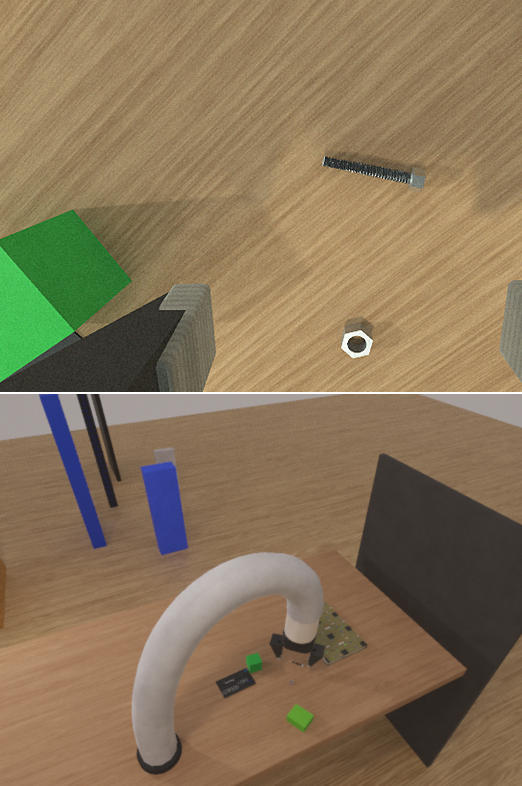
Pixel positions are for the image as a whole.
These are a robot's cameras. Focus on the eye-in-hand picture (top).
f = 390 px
1. Say whether the block located at column 27, row 293 is left of the gripper.
yes
2. Say whether the bolt located at column 382, row 173 is left of the gripper.
no
3. how far do I still have to push forward to be even with the nut located at column 357, row 348
Tell me briefly.
1.6 inches more.
4. Along the line the hand is pointing, how far ahead of the fingertips does the block located at column 27, row 293 lie? Tell me briefly.
Approx. 0.7 inches.
5. I'm the arm. In my wrist camera, how far is the bolt located at column 382, row 173 above or below where I'm pointing? Tell me briefly.
Target offset 0.9 inches up.
